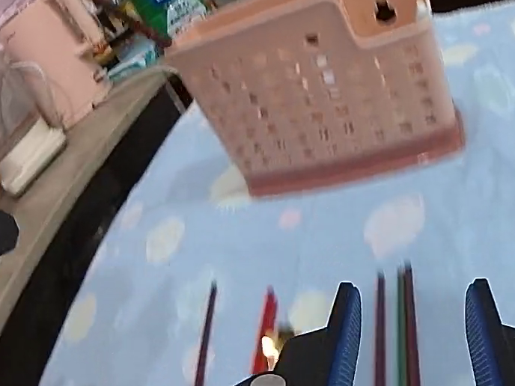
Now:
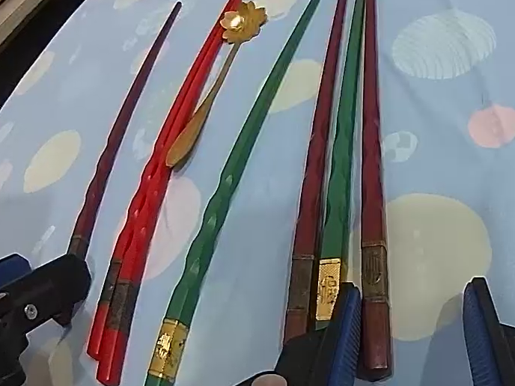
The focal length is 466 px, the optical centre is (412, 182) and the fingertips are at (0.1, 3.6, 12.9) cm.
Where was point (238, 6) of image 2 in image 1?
[275, 325]
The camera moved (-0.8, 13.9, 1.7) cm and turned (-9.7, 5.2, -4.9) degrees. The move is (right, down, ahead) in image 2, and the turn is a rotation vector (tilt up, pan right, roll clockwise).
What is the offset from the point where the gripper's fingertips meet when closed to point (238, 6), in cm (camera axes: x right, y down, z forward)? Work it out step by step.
In image 1: (275, 325)
Lens distortion: too large to triangulate
Estimated depth: about 24.4 cm
Right of the camera: about -10.2 cm
Down from the camera: about -10.3 cm
Offset = (right, down, depth) - fingertips = (-10.2, -10.3, 24.4) - (0.1, 3.6, 12.9) = (-10.3, -13.9, 11.5) cm
Is that point where the fingertips would close? no
